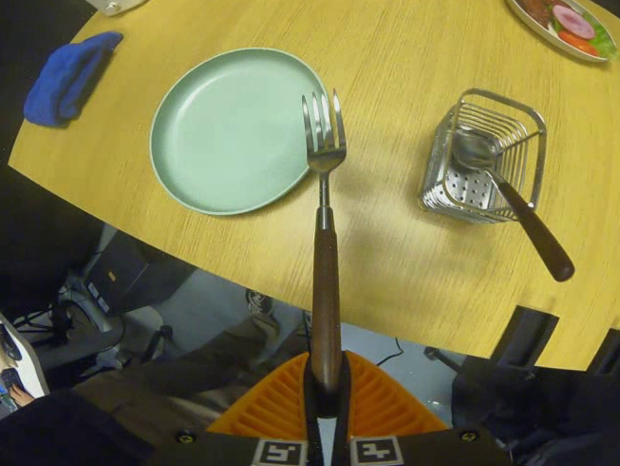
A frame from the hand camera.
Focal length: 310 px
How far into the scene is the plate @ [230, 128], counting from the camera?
From the viewpoint of this photo, the plate @ [230, 128] is 0.317 meters away.
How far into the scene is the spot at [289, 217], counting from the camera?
From the viewpoint of this photo, the spot at [289, 217] is 0.309 meters away.
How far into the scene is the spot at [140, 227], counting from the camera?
From the viewpoint of this photo, the spot at [140, 227] is 0.343 meters away.
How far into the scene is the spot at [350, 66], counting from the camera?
From the viewpoint of this photo, the spot at [350, 66] is 0.300 meters away.
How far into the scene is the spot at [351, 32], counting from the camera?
From the viewpoint of this photo, the spot at [351, 32] is 0.300 meters away.
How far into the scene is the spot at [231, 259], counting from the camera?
From the viewpoint of this photo, the spot at [231, 259] is 0.320 meters away.
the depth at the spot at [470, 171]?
Relative to the camera, the spot at [470, 171] sits at a depth of 0.266 meters.
